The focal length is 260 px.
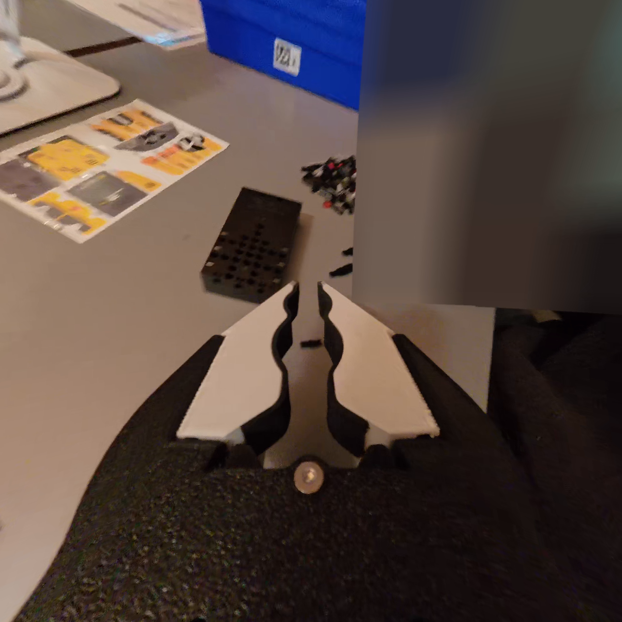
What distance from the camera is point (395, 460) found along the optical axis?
0.202 feet

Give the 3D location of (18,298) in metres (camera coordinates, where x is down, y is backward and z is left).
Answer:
(-0.008, -0.173, 0.194)

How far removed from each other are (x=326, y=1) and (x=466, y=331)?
430mm

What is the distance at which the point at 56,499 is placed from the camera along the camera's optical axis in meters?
0.13

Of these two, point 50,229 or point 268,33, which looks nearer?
point 50,229

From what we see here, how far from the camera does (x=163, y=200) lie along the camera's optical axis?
24.2 centimetres

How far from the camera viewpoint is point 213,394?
0.07m

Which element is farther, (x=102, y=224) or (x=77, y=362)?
(x=102, y=224)

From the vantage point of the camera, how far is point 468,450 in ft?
0.20

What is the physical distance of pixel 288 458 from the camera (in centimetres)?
15.9

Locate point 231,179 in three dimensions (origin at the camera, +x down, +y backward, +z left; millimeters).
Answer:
(-138, -275, 83)

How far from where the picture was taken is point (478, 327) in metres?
0.24

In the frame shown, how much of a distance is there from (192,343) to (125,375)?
4.2 cm

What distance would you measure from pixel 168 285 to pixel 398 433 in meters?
0.20

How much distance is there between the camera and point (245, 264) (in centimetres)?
19.9

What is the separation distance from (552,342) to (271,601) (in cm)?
29.8

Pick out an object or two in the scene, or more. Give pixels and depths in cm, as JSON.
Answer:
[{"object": "small black pin", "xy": [310, 343], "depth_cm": 19.5}, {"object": "grey table", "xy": [101, 319], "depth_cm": 17.7}, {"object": "blue bin", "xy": [286, 43], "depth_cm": 37.5}, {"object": "black perforated box", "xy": [254, 242], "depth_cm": 20.7}]
